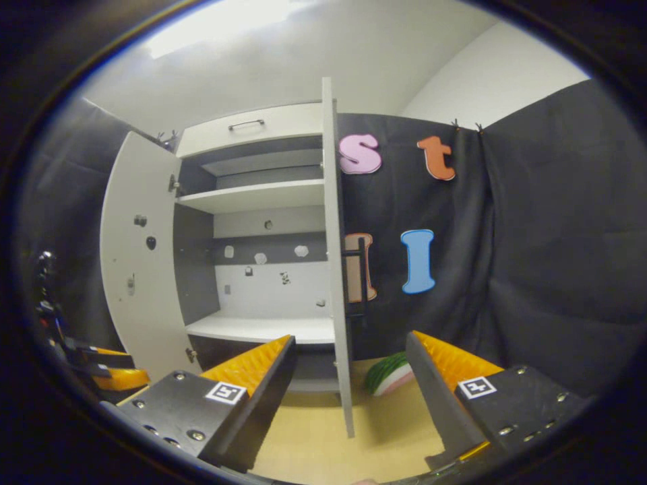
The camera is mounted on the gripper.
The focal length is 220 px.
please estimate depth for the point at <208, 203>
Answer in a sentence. It's 630 mm away.
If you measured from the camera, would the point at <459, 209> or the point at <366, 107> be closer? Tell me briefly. the point at <459, 209>
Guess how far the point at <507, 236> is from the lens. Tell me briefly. Depth: 763 mm.
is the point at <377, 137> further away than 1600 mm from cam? no
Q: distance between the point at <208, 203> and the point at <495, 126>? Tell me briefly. Estimated: 1450 mm.
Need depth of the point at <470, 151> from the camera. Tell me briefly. Close to 890 mm.
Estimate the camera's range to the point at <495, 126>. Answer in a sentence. Its depth is about 751 mm.
